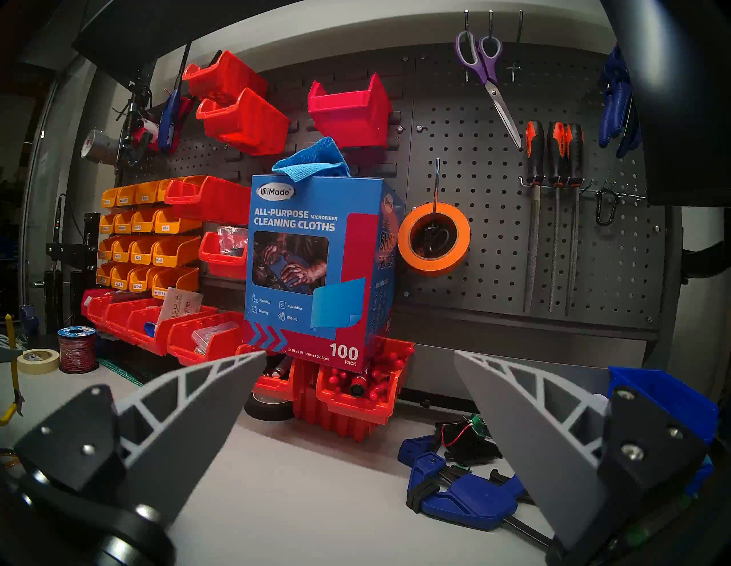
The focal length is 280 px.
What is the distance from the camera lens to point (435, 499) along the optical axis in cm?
29.4

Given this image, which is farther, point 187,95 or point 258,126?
point 187,95

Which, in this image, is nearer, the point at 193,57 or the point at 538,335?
the point at 538,335

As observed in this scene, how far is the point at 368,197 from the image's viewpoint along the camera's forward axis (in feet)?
1.039

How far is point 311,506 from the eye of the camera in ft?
0.957

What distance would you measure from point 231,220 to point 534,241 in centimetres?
54.5

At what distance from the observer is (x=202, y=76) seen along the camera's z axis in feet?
1.483

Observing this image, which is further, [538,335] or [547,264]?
[538,335]

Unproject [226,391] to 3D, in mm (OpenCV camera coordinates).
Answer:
(-42, 35, 83)

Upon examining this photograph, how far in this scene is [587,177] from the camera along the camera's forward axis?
396 millimetres

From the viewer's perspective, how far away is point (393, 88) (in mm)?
497

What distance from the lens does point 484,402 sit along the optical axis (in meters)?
0.087

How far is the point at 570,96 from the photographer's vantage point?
0.400 m

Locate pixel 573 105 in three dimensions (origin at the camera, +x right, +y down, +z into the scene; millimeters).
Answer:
(367, -302, 399)

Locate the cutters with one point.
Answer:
[13,380]

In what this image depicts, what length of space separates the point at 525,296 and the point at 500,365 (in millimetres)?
416

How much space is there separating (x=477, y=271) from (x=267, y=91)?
0.594 m

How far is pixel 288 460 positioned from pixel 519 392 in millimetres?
404
